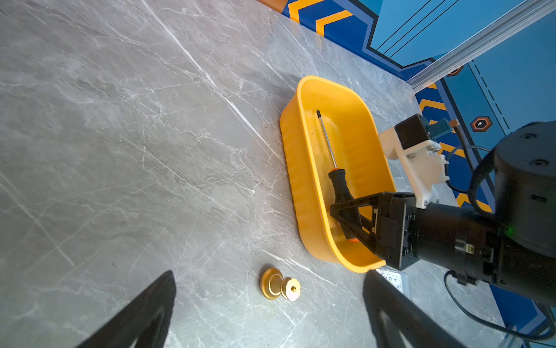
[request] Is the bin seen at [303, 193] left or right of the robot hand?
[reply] Right
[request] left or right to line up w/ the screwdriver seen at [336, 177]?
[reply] Right
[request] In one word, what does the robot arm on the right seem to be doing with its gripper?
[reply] Grasping
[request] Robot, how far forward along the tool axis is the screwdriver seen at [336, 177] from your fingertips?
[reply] 191 millimetres
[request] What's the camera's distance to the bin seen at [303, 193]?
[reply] 243 millimetres
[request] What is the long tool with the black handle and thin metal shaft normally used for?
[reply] It is used for turning screws to tighten or loosen them.
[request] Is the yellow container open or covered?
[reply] Open at the top
